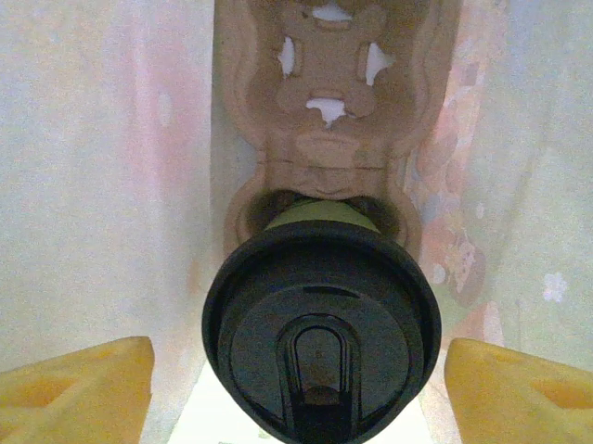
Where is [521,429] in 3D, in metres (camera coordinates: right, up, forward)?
(0.040, -0.037, 0.064)

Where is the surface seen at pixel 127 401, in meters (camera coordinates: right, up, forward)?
(-0.038, -0.040, 0.081)

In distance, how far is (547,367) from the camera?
0.242 ft

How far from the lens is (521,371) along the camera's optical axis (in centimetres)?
7.2

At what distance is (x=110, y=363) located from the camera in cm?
7.6

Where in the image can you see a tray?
(324,111)

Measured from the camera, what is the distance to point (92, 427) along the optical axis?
0.224ft

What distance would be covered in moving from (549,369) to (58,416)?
0.091 metres

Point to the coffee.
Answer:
(321, 338)

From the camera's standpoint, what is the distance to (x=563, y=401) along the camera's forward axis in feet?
0.232

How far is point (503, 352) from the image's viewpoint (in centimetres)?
8.1

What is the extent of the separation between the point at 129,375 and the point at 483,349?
0.080 m

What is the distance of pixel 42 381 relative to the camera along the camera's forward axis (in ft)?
0.234

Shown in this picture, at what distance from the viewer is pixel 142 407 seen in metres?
0.089
